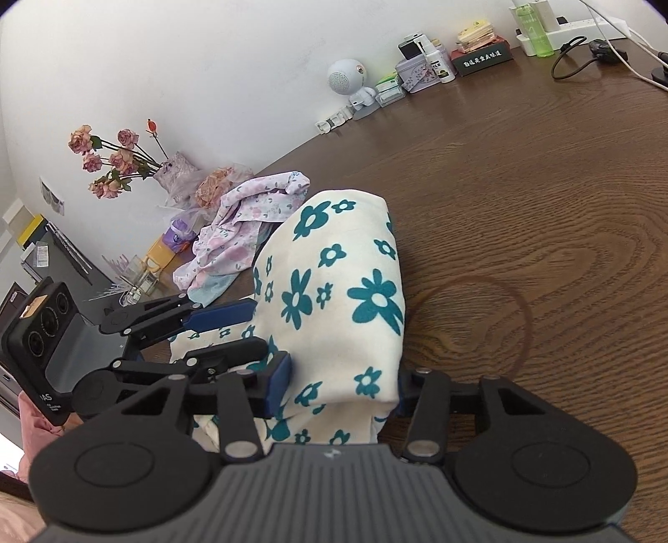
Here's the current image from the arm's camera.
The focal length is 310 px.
Input: Range to the spot at (132,64), in centimeters? Digits only.
Output: 65.0
Input: What distance separates the spot at (239,286) from the camera, in centimeters? Digits only.
Output: 38.2
Input: Between the spot at (483,57) and the spot at (345,197), what's closest to the camera?
Output: spot at (345,197)
Input: For this image, determine the depth of the spot at (493,356). In centimeters, please. Digits only.
Output: 13.3
Input: Which has more distance from the camera: the spot at (533,241) or the spot at (477,51)?
Output: spot at (477,51)
Input: What is the true 3D distance from the spot at (239,286) to the spot at (493,356), in centimeters? Digits only.
Output: 31.8
Input: If you measured straight from the spot at (132,64) to the spot at (533,241) with a ruler, what would you get, in centimeters? Digits only.
Output: 112.2
